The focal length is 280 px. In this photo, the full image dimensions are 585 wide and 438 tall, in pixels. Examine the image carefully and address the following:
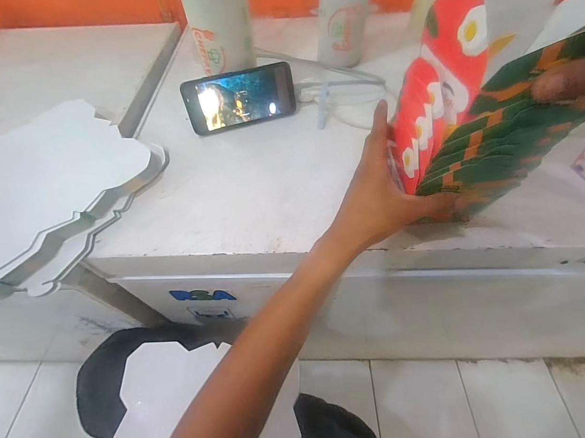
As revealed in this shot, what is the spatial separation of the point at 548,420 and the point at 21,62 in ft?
5.699

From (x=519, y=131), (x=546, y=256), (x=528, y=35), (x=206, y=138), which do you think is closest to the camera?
(x=519, y=131)

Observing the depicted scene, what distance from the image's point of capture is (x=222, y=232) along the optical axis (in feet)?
1.161

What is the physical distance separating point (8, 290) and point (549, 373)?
1428 millimetres

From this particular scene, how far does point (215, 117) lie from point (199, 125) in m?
0.029

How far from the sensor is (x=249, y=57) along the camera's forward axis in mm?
433

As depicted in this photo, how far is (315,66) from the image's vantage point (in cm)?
55.6

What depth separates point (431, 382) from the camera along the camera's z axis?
3.137 ft

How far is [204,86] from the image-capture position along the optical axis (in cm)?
41.4

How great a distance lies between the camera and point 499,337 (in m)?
0.824

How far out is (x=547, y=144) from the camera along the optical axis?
0.232m

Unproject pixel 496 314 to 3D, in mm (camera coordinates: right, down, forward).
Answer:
(567, 265, 790)

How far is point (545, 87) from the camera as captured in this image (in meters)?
0.176

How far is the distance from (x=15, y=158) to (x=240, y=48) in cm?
43.9

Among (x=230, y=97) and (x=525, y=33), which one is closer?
(x=525, y=33)

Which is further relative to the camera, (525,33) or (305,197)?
(305,197)

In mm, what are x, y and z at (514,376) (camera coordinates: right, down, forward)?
(780, 555, 1002)

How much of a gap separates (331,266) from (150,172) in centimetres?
28.9

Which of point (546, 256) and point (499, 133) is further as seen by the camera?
point (546, 256)

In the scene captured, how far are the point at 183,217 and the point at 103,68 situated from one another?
535mm

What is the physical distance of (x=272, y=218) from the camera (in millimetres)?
361

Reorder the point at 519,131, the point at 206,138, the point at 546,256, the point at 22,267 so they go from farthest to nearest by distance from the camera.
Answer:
the point at 206,138, the point at 546,256, the point at 22,267, the point at 519,131

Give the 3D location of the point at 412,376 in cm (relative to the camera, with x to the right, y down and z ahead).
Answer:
(40.3, 53.2, 96.1)
